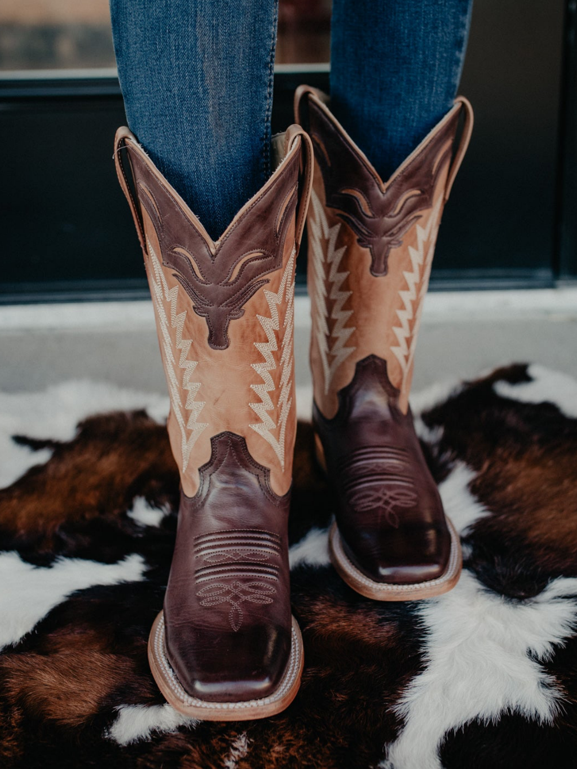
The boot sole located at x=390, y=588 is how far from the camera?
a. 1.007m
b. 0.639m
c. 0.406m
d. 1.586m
b
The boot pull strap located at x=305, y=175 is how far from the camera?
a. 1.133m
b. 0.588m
b
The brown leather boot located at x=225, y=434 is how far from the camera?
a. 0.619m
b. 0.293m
a
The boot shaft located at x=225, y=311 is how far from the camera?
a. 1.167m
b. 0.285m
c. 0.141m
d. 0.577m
d
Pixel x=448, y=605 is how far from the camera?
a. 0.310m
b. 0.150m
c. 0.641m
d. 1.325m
c
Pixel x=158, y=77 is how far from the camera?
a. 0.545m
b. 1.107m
a
